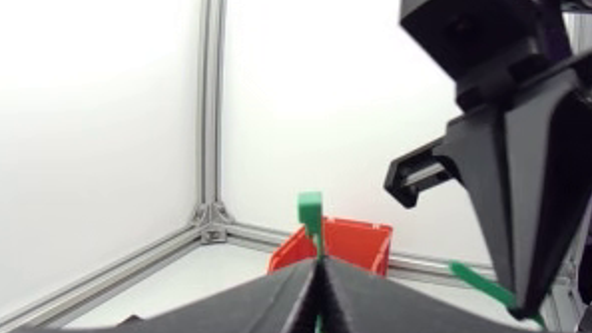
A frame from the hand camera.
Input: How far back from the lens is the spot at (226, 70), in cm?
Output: approximately 94 cm
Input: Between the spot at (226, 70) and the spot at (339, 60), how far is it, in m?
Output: approximately 0.25 m
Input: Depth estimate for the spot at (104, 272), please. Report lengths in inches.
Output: approximately 28 in
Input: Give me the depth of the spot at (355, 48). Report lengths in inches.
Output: approximately 32 in
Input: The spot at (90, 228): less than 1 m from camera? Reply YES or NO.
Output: YES
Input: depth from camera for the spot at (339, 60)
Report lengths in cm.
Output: approximately 84 cm
